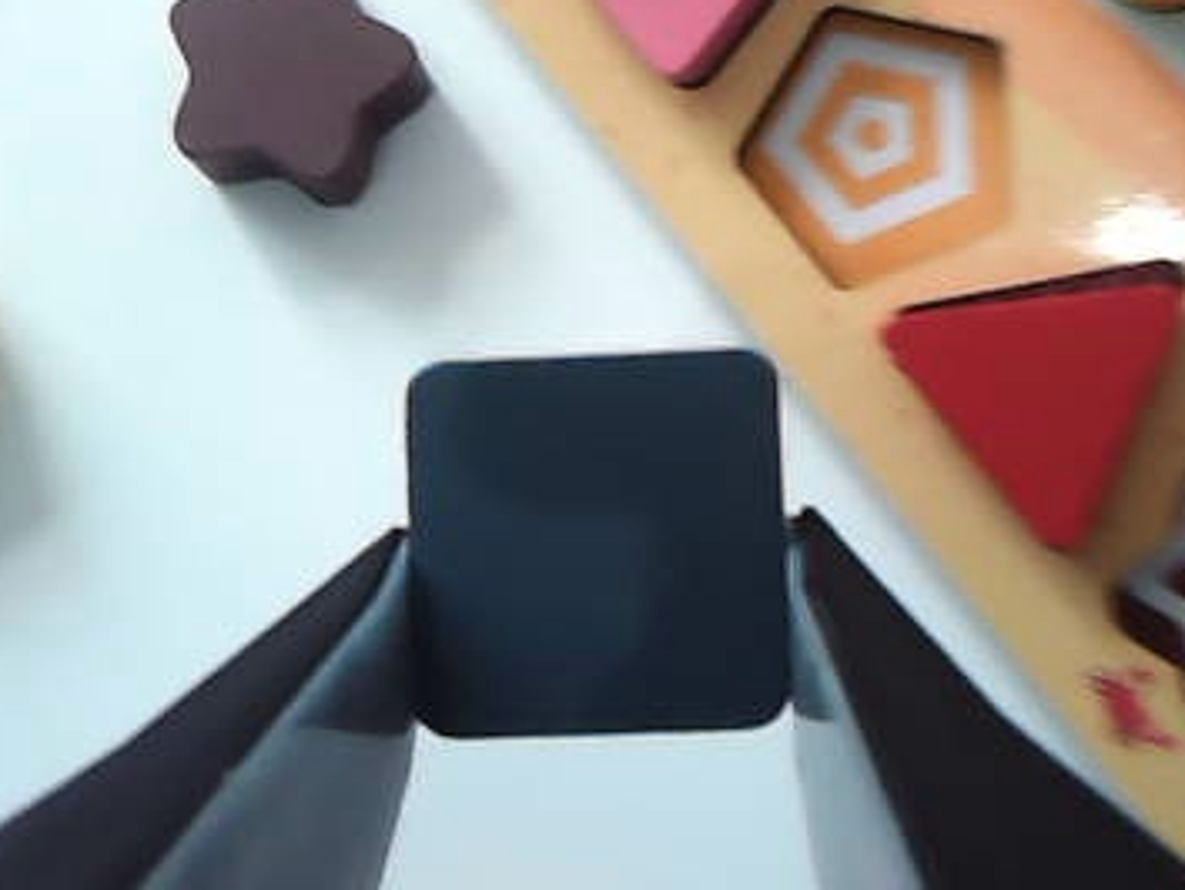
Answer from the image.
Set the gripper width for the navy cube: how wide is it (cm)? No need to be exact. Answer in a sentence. It measures about 3 centimeters.
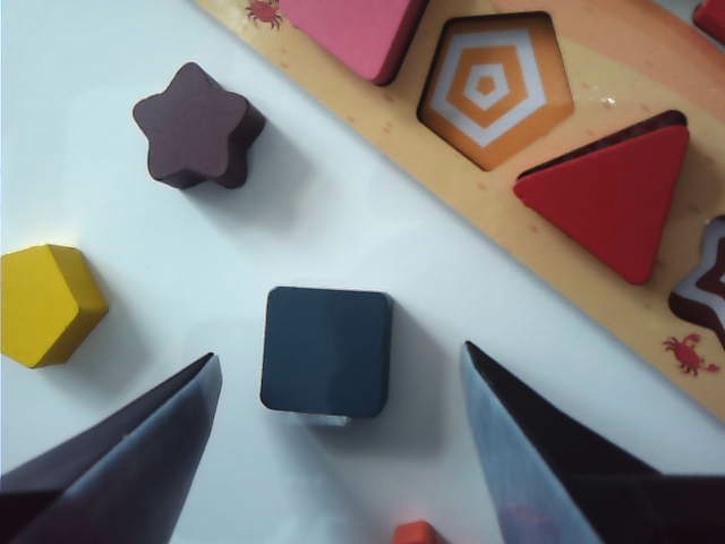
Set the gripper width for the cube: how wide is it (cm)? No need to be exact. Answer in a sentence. It measures about 3 centimeters.
